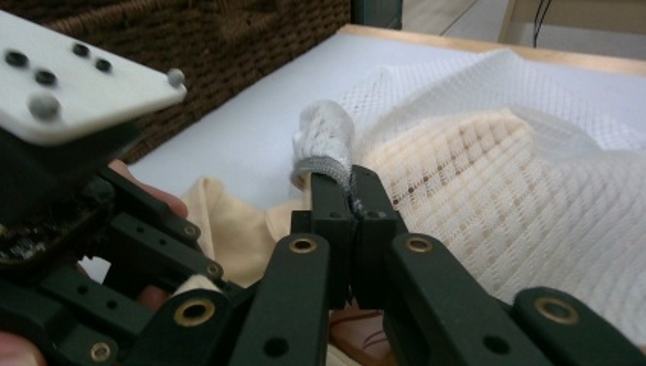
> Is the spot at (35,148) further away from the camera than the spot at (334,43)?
no
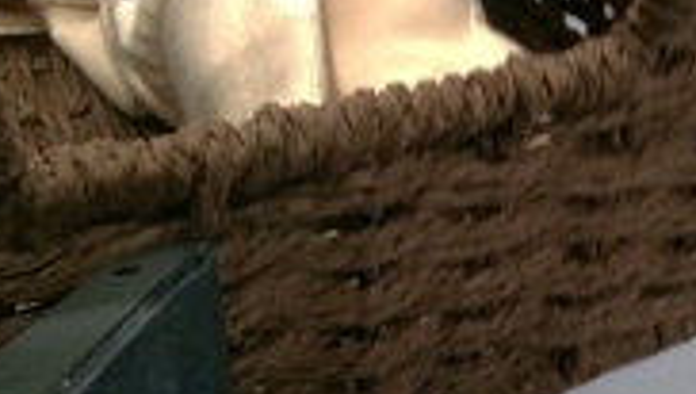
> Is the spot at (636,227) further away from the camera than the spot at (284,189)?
yes
